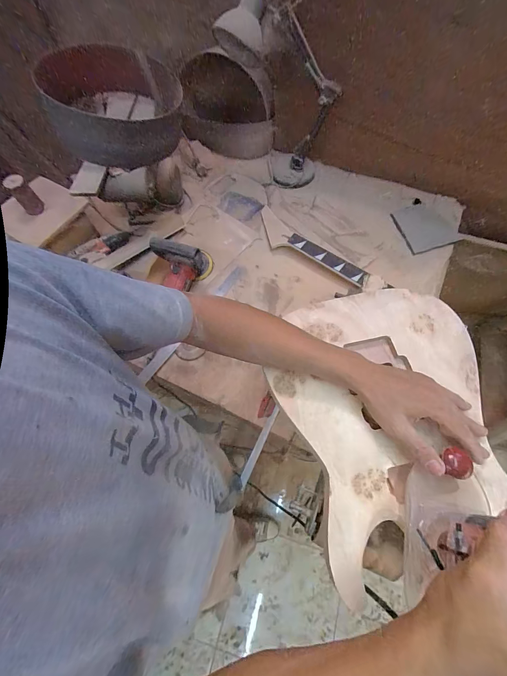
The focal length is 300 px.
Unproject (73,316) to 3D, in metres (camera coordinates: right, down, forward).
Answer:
(-0.155, -0.018, 0.259)

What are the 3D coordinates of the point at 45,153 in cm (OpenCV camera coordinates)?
(-47.6, -42.2, 68.4)

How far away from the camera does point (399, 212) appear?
36.70 inches

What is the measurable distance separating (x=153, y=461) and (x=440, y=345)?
408 mm

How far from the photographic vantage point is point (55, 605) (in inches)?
7.25

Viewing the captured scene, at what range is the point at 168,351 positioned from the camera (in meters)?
0.764

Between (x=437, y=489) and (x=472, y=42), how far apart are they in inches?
31.86

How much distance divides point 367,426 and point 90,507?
318 mm

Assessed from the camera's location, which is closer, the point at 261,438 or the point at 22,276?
the point at 22,276

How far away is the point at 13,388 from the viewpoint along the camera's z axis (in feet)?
0.629

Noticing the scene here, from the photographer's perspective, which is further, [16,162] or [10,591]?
[16,162]

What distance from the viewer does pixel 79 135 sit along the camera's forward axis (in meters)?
0.640

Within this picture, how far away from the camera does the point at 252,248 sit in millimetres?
894

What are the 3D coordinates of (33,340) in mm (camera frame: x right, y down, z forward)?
(-161, 2, 220)

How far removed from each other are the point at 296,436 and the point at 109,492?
47.9cm

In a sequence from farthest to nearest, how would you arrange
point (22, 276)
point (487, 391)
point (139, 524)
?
point (487, 391), point (139, 524), point (22, 276)

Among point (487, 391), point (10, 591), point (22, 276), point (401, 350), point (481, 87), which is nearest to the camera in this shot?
point (10, 591)

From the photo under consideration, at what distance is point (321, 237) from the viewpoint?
90.3 centimetres

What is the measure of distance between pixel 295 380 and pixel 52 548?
1.011 ft

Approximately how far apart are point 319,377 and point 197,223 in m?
0.720

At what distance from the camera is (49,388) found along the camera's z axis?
0.215 metres

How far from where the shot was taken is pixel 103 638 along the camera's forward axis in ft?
0.710

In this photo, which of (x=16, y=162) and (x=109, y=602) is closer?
(x=109, y=602)
